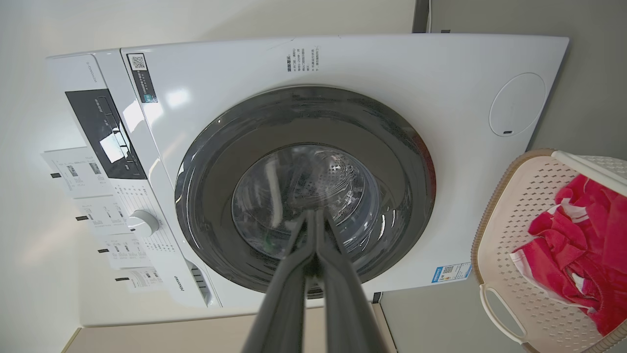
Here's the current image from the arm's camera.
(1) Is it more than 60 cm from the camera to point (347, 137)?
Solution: no
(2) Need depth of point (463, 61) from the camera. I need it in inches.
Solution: 16.4
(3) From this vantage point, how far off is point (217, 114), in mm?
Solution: 414
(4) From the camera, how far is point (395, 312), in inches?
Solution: 58.9
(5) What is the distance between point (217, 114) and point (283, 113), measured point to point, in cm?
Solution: 11.8
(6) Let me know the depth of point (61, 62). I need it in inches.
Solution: 15.0
